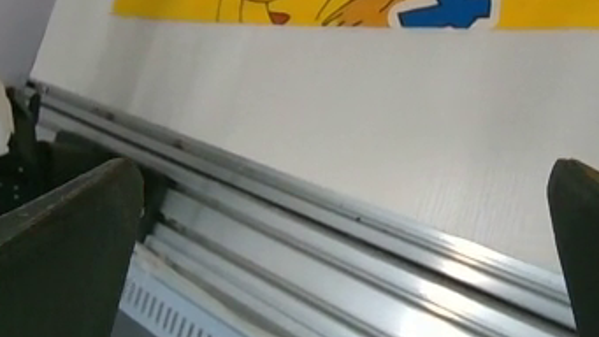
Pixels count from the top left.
Question: What's the sideways correction so the jaws line up with the rail seen at [378, 262]?
Answer: I'd say 16 millimetres to the right.

Question: If the gripper moves 200 millimetres in the direction it points, is it still short of the rail seen at [378, 262], or not? True or false?
Answer: False.

